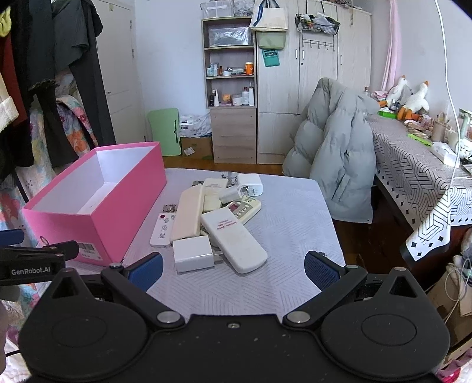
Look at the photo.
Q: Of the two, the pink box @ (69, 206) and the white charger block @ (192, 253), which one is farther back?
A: pink box
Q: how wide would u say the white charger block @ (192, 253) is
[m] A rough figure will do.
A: 0.06
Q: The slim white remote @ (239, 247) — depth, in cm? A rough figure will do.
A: 33
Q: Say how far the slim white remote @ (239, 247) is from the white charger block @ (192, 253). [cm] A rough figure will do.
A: 7
